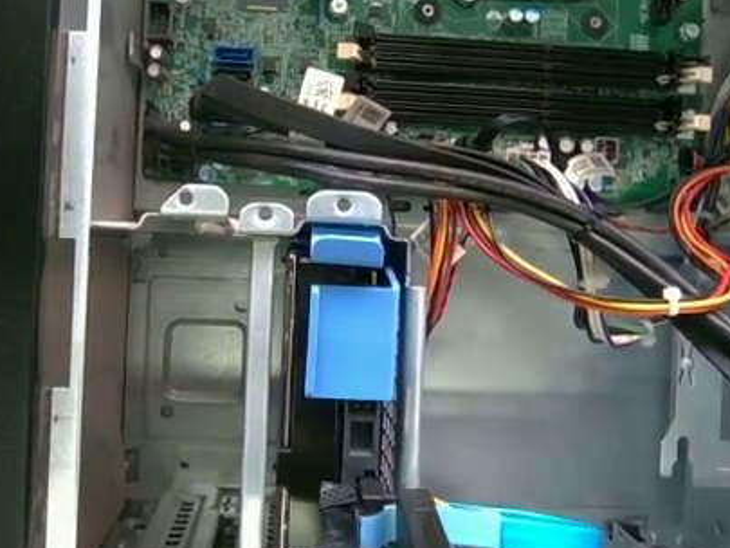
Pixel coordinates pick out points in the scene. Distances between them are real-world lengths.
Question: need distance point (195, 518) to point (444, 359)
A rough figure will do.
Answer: Approximately 13 cm.

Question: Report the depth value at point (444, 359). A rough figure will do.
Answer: 33 cm.

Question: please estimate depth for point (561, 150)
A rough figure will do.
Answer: Somewhere near 30 cm.

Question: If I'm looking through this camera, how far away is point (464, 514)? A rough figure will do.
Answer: 16 cm from the camera.

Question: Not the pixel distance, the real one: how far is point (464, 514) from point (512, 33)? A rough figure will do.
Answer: Somewhere around 22 cm.

